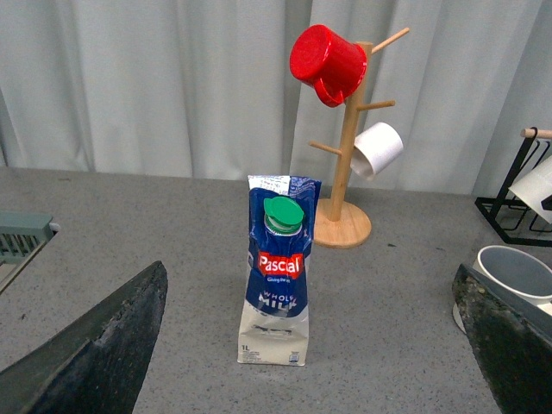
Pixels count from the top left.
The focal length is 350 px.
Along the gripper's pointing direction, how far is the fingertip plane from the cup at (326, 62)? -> 34.2cm
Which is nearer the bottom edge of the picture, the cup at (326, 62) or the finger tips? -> the finger tips
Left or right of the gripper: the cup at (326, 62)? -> right
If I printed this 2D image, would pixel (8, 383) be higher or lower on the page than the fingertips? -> lower
